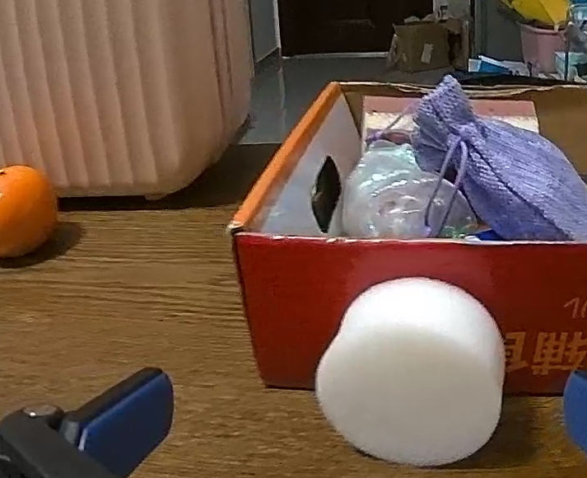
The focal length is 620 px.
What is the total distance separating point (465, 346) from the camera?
6.99 inches

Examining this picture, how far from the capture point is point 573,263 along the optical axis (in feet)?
0.625

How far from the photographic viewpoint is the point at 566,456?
193 mm

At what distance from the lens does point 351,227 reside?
1.003ft

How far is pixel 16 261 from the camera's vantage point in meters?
0.374

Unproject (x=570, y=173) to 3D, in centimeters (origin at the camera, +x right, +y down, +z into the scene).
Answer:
(12.4, -2.9, 25.6)

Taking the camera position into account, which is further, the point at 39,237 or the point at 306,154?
the point at 39,237

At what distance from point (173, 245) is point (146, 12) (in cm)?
14.4

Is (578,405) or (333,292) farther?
(333,292)

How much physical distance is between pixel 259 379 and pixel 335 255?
7.7 centimetres

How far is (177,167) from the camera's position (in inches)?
15.93

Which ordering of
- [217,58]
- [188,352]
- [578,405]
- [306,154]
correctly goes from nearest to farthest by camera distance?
[578,405]
[188,352]
[306,154]
[217,58]

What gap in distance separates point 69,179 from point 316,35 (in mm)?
4483

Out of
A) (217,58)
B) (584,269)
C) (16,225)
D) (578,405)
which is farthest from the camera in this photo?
(217,58)

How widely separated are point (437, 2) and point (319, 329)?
15.085ft

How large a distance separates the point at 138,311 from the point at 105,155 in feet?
0.464

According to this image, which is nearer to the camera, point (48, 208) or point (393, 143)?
point (393, 143)

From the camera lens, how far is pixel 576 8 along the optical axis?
193.1cm

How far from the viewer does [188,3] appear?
368 mm

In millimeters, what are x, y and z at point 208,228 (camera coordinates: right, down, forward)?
(-54, -6, 391)

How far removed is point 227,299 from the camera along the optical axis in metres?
0.314

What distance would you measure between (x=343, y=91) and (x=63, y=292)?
0.223m

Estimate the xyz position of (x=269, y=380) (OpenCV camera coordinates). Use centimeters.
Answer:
(-1.0, 5.7, 24.8)
